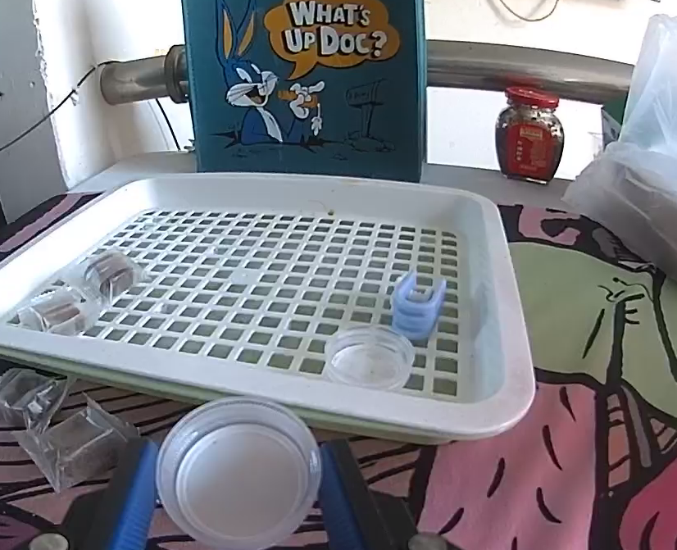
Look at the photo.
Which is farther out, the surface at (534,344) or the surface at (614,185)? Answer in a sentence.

Comparing the surface at (614,185) and the surface at (534,344), the more distant object is the surface at (614,185).

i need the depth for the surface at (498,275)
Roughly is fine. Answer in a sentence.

Seen from the camera, the surface at (498,275) lies at a depth of 10 inches.

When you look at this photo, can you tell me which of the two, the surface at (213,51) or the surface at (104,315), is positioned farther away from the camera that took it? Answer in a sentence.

Comparing how far the surface at (213,51) and the surface at (104,315) are from the camera, the farther is the surface at (213,51).

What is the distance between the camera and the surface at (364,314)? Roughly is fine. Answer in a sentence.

In camera coordinates, the surface at (364,314) has a depth of 11 inches.

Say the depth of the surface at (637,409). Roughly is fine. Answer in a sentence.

In camera coordinates, the surface at (637,409) has a depth of 9 inches.

